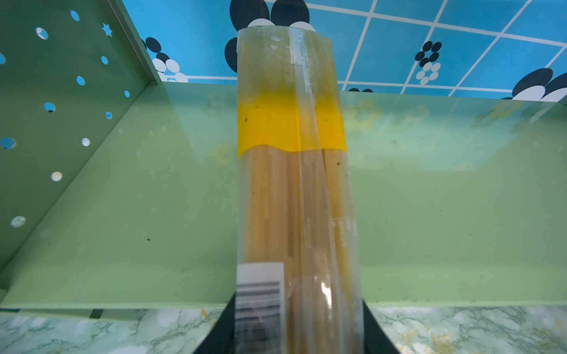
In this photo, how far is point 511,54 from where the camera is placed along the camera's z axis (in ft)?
1.059

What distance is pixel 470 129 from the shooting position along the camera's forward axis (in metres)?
0.203

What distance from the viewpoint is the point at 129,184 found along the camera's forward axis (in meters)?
0.144

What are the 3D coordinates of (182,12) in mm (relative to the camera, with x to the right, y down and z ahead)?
(-158, -197, 275)

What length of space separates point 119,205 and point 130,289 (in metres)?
0.055

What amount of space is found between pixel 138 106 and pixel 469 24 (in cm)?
44.2

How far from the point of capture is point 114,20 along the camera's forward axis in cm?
17.4

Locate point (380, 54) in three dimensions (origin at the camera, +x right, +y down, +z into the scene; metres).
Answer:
(0.135, -0.165, 0.320)

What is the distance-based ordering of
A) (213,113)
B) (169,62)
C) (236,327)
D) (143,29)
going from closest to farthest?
(236,327) → (213,113) → (143,29) → (169,62)

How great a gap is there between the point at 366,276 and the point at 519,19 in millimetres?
419

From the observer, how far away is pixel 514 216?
0.479 ft

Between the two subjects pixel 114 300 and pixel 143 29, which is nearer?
pixel 114 300

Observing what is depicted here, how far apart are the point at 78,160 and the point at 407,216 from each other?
242 millimetres

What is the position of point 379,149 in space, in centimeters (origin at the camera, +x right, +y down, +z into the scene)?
(7.5, -1.2, 17.9)

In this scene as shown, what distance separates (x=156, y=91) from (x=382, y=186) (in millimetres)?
240

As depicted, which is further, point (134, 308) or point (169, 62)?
point (169, 62)

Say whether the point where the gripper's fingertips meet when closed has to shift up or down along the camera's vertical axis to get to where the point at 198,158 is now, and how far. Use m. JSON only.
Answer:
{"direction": "up", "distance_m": 0.055}

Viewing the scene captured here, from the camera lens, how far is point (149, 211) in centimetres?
13.3

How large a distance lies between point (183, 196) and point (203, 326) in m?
0.143

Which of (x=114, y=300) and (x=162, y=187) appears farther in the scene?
(x=162, y=187)

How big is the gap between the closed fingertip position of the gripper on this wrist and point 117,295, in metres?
0.096

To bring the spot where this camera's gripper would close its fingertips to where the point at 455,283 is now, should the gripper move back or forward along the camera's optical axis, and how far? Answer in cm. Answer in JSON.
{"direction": "forward", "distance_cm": 2.4}

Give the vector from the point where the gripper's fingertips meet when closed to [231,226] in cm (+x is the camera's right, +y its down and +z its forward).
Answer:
(-4.1, -1.3, 3.6)

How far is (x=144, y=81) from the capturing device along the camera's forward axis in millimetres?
210

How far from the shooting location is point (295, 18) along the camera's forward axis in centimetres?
28.3

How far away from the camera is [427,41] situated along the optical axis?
1.006 ft

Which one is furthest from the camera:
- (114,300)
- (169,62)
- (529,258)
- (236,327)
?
(169,62)
